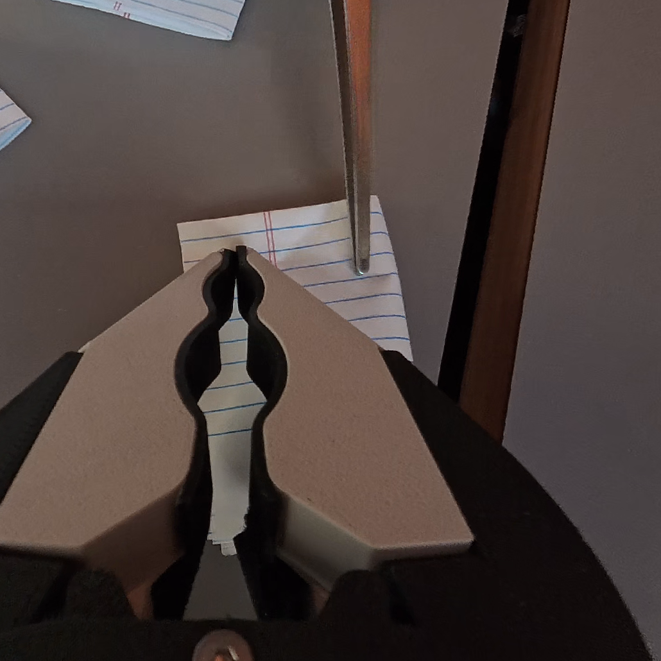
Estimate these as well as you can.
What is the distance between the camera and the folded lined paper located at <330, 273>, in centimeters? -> 15.8 centimeters
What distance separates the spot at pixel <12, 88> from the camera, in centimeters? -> 14.7 centimeters
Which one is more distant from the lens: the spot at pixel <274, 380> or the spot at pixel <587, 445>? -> the spot at pixel <587, 445>
